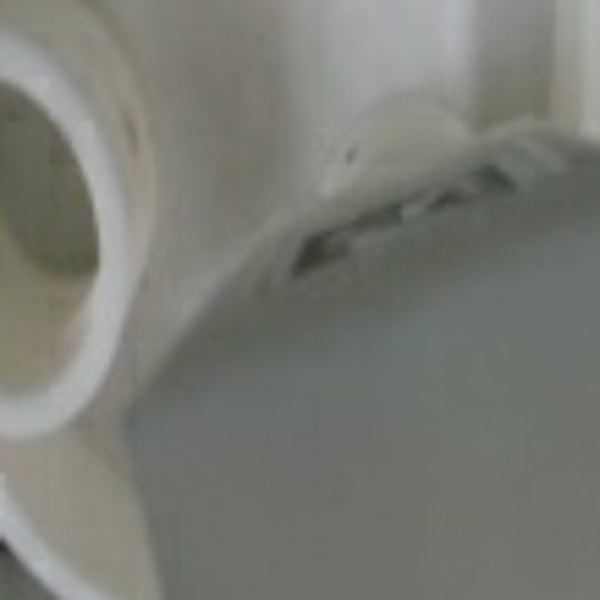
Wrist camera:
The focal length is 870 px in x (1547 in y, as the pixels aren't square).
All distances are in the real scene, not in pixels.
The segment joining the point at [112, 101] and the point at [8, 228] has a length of 2.5 cm.
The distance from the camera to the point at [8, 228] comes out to 14.6 cm.
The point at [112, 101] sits 13.2 cm from the camera.
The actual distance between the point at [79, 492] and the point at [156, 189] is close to 3.0 cm.
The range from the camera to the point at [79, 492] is 14.4 cm.
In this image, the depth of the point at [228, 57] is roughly 13.9 cm.
